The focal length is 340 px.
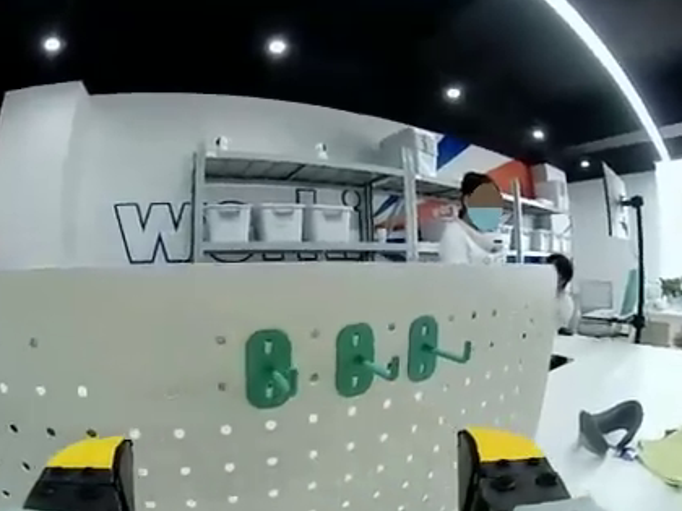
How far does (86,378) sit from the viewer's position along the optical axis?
5.07 inches

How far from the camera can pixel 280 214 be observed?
2.101m

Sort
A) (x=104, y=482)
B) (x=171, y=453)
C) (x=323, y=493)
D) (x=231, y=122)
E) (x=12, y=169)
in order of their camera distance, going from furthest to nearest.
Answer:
(x=231, y=122) → (x=12, y=169) → (x=323, y=493) → (x=171, y=453) → (x=104, y=482)

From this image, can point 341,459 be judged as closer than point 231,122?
Yes

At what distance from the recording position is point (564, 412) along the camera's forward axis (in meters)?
0.682

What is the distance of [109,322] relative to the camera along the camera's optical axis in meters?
0.137

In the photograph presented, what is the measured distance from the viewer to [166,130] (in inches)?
90.92

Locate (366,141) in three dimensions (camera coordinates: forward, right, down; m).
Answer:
(3.136, 0.259, -1.073)

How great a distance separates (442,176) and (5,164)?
400.9 cm

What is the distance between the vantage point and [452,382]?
23.3cm

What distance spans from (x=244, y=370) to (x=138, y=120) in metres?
2.780

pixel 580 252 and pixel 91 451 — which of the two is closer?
pixel 91 451

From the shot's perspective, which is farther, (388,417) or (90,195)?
(90,195)

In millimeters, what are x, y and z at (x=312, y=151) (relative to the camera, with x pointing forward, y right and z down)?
(2877, -228, -900)

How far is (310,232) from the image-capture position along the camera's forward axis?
2.213 m

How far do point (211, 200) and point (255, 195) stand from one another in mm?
350

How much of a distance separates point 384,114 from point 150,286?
11.575 ft

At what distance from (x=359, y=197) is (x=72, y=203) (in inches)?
93.04

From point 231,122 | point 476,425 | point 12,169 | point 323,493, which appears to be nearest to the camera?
point 323,493

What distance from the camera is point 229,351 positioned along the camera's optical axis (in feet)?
0.537

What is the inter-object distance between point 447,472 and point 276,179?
2.591 m

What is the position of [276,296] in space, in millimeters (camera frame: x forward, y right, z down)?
(176, -33, 21)

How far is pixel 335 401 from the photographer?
0.624 feet
